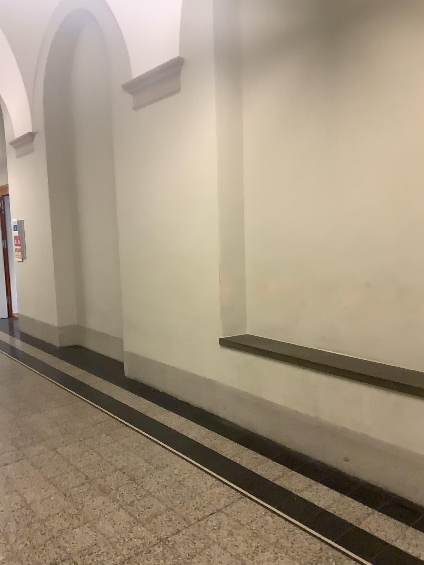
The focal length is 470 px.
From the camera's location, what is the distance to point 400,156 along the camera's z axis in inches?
112

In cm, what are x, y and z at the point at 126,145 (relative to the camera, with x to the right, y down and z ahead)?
(-88, -135, 483)

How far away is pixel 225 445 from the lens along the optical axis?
3436mm

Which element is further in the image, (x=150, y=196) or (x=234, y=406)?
(x=150, y=196)

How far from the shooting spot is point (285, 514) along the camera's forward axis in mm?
2586

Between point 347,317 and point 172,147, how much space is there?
7.07 ft

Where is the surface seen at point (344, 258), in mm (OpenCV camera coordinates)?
(921, -125, 3227)

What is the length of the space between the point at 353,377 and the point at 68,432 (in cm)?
225

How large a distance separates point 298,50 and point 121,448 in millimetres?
3161

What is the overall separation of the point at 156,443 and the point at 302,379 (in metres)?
1.20

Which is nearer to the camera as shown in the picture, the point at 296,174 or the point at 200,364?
the point at 296,174

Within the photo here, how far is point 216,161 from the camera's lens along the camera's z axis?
3.76m

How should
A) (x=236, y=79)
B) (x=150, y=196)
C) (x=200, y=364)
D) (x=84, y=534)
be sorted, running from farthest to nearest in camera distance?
(x=150, y=196) > (x=200, y=364) > (x=236, y=79) > (x=84, y=534)

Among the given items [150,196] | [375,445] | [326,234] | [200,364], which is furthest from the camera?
[150,196]

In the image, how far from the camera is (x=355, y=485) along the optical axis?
9.42 feet

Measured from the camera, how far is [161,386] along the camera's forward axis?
4.67m

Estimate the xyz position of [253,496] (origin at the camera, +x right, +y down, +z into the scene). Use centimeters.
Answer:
(25, 130, 277)

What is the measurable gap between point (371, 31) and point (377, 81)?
325 millimetres

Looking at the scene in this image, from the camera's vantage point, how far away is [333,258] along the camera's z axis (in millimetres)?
3299

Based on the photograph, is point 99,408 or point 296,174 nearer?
point 296,174

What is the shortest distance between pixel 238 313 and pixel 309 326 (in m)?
0.73

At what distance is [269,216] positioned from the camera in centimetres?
373

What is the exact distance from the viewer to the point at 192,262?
13.5 ft
